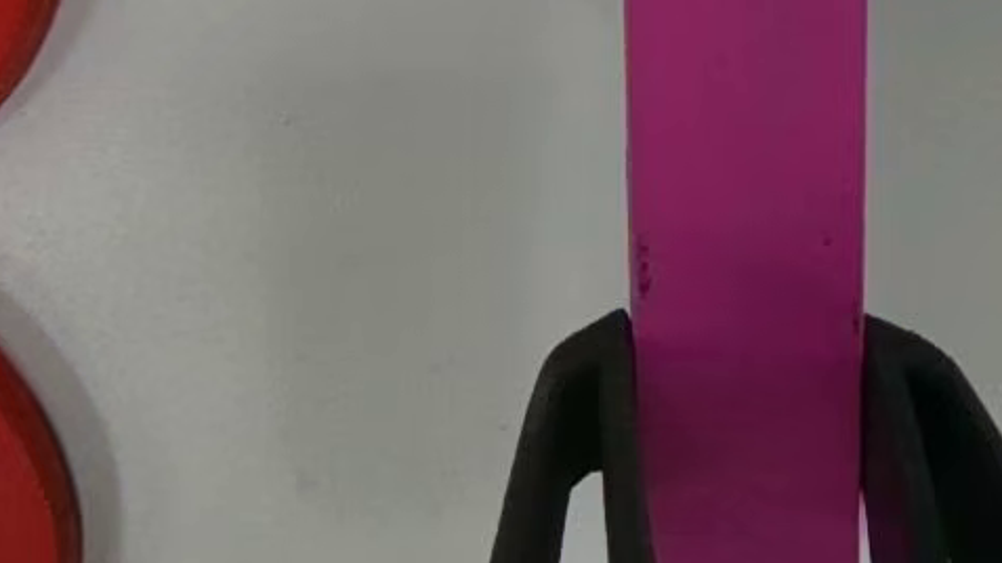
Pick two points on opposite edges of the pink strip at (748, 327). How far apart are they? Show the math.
True size: about 1.9 cm
Endpoints: (635, 327), (860, 327)
Size in pixels = 860 - 635 = 225 px
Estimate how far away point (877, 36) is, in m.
0.15
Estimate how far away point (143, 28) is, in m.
0.15
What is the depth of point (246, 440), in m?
0.16
